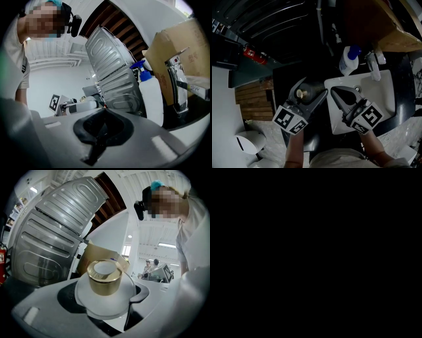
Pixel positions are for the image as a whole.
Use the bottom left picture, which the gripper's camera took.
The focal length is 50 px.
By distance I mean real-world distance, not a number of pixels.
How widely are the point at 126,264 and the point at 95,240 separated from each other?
1.403m

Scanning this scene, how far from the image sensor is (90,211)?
1.395ft

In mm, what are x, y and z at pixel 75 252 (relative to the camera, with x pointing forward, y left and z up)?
(401, 260, 10)

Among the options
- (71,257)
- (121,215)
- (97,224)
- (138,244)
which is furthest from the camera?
(138,244)

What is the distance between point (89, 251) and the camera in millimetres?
608

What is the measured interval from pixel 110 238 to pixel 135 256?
3.592 feet

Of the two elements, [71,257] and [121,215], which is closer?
[71,257]

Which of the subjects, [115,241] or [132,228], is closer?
[115,241]

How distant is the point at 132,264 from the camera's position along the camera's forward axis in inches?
61.46

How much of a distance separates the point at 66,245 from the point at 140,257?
676.8 cm

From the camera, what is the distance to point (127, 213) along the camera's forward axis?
4.252ft

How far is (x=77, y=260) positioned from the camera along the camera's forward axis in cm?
97.6

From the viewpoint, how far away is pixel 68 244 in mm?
345

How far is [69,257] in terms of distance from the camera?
36.5 cm

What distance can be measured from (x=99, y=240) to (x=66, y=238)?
1.309m

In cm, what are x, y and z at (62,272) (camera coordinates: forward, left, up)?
(32.8, 35.3, -16.5)

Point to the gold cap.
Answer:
(104,278)
